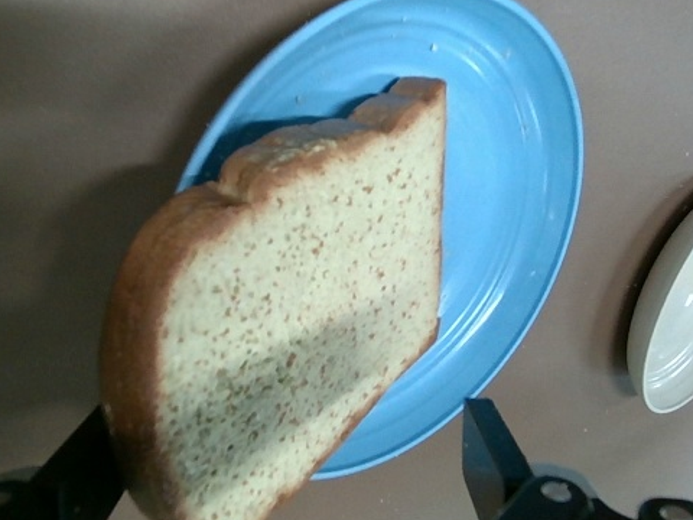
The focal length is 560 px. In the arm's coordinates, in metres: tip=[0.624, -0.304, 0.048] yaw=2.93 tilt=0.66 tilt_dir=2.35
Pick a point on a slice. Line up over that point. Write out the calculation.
Slice: at (288, 308)
Where the gripper would land: (300, 409)
Offset right in the image ≈ -0.002 m
Offset up in the image ≈ 0.037 m
Image right, in the arm's axes = (cos(yaw), sin(yaw)) = (cos(2.93), sin(2.93)) = (-0.978, 0.210)
Image up, in the arm's axes = (-sin(yaw), cos(yaw)) = (-0.210, -0.978)
Move = offset right × image right + offset up × image up = -0.002 × (-0.978, 0.210) + 0.037 × (-0.210, -0.978) = (-0.006, -0.037) m
Goal = tip + move = (0.624, -0.304) + (-0.006, -0.037) = (0.618, -0.341) m
Length of the move = √((-0.006)² + (-0.037)²) = 0.037 m
Lined up already (within 0.02 m)? 0.037 ≥ 0.02, so no
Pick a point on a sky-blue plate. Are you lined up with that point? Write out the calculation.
Sky-blue plate: at (520, 136)
Where the gripper would land: (300, 409)
Offset right in the image ≈ 0.141 m
Offset up in the image ≈ 0.045 m
Image right, in the arm's axes = (cos(yaw), sin(yaw)) = (cos(2.93), sin(2.93)) = (-0.978, 0.210)
Image up, in the arm's axes = (-sin(yaw), cos(yaw)) = (-0.210, -0.978)
Move = offset right × image right + offset up × image up = 0.141 × (-0.978, 0.210) + 0.045 × (-0.210, -0.978) = (-0.147, -0.014) m
Goal = tip + move = (0.624, -0.304) + (-0.147, -0.014) = (0.477, -0.318) m
Length of the move = √((-0.147)² + (-0.014)²) = 0.148 m
Lined up (within 0.02 m)? 0.148 ≥ 0.02, so no
